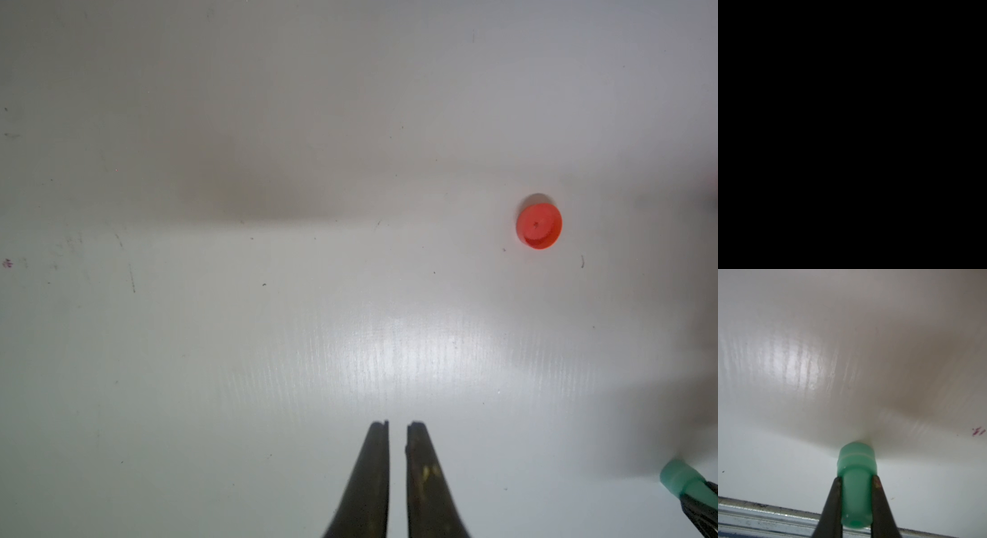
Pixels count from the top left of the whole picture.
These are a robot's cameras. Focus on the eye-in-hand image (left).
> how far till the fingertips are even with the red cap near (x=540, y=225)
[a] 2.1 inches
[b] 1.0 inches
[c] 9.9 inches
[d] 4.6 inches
d
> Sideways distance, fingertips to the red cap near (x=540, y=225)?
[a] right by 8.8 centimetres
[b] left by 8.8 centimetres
a
